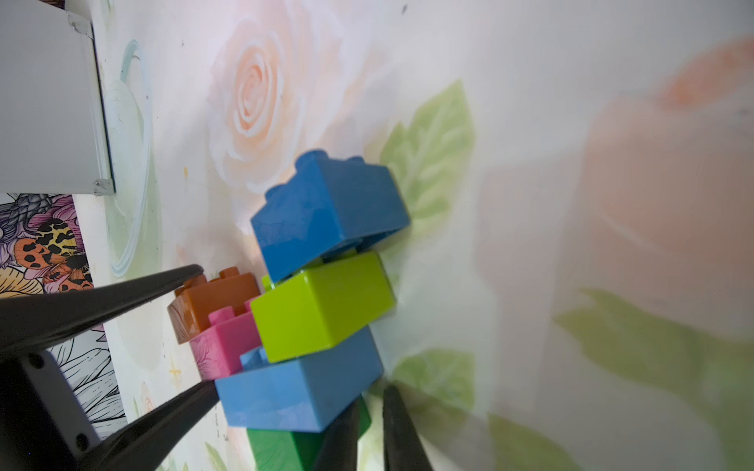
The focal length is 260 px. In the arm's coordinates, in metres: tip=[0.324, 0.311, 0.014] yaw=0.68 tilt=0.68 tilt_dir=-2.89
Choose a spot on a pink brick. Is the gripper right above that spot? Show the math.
Pink brick: at (229, 339)
Going straight down, the gripper lands at: (372, 396)
Error right in the image ≈ -0.061 m
Error up in the image ≈ 0.009 m
Image right, in the arm's axes = (cos(yaw), sin(yaw)) = (cos(0.68), sin(0.68)) = (0.778, 0.629)
Image up, in the arm's axes = (-sin(yaw), cos(yaw)) = (-0.629, 0.778)
Move = error right × image right + error up × image up = -0.061 × (0.778, 0.629) + 0.009 × (-0.629, 0.778) = (-0.053, -0.031) m
Target = tip + move = (0.324, 0.311) + (-0.053, -0.031) = (0.271, 0.280) m
Distance to move = √((-0.053)² + (-0.031)²) = 0.061 m
Lined up (within 0.02 m)? 0.061 ≥ 0.02, so no
